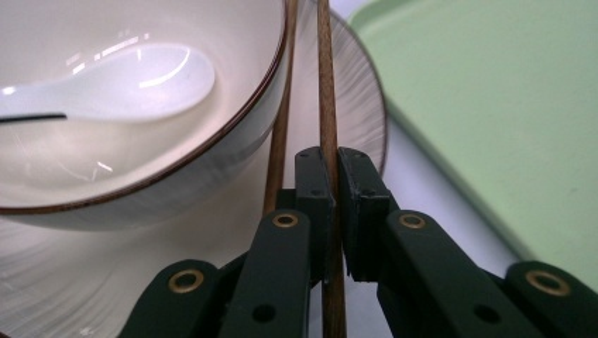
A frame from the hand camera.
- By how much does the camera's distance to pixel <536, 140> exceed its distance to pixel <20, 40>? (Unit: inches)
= 1.4
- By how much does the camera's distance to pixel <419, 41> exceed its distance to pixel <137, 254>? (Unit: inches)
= 2.0
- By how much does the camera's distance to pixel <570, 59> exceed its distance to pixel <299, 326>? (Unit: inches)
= 5.0
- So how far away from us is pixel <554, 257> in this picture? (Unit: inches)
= 5.1
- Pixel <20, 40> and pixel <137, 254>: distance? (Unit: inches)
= 3.7
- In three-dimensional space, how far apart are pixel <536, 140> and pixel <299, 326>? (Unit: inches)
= 6.5
